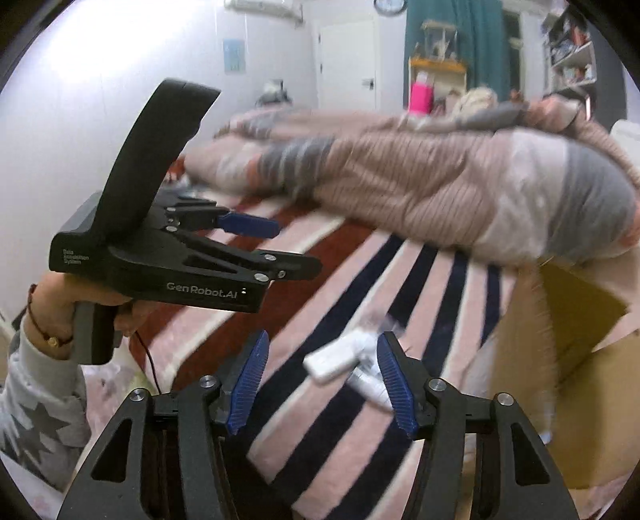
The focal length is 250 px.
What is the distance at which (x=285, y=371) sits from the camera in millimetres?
267

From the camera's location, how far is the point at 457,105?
1.37 metres

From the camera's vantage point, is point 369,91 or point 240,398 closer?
point 240,398

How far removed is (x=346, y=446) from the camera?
7.77 inches

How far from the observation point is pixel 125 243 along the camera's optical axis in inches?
3.52

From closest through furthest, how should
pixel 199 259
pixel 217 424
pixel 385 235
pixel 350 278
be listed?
pixel 217 424 → pixel 199 259 → pixel 350 278 → pixel 385 235

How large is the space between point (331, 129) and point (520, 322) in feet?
1.99

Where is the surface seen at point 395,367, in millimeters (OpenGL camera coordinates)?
(30, -38, -90)

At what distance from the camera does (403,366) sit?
88mm

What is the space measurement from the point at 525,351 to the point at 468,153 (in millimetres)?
395

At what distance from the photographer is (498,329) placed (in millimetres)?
177

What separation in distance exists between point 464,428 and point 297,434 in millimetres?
205

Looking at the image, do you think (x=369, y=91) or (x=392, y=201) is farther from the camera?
(x=369, y=91)

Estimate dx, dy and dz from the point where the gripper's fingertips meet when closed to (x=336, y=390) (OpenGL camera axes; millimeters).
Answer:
(17, -92, -119)

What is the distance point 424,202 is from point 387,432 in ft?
1.32

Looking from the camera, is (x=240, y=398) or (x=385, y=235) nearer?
(x=240, y=398)

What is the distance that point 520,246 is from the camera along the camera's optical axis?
1.112 ft

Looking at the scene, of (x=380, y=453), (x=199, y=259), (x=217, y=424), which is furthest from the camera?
(x=380, y=453)

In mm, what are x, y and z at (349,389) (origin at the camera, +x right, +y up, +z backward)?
(33, -129, -248)

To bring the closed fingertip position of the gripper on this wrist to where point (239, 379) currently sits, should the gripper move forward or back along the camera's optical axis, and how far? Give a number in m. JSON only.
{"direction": "back", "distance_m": 0.050}

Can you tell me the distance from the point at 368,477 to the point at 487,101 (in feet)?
7.12

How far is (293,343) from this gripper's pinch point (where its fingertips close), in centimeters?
17.9

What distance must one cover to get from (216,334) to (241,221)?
177mm

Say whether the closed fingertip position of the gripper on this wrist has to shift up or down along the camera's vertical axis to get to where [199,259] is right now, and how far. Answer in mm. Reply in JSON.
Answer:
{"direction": "up", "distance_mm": 43}

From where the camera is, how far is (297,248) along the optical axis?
0.45 m

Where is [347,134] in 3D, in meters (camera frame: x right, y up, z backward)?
(0.061, 0.304, -0.478)

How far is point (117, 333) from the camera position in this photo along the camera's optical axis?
0.13 metres
